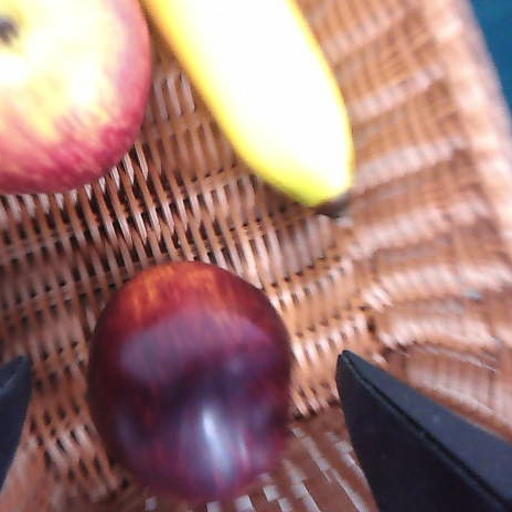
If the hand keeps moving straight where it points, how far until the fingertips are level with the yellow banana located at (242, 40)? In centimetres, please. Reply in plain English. Projected onto the approach axis, the distance from the fingertips to the yellow banana comes to 5.0 centimeters.
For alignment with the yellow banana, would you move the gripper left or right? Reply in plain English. With the gripper as reference, the yellow banana sits to the right.
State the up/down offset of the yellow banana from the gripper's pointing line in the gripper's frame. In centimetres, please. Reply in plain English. On the wrist cam picture, the yellow banana is away from where the fingers aim, vertically, by 7.6 centimeters up.
